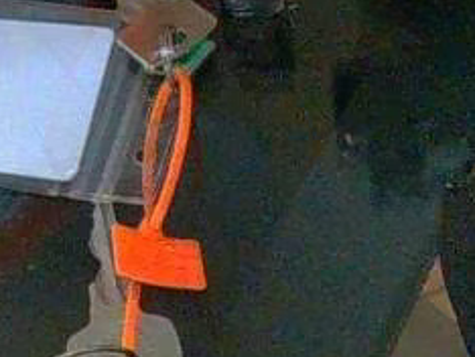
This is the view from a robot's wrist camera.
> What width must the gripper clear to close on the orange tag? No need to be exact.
about 13mm
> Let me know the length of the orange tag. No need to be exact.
about 23mm
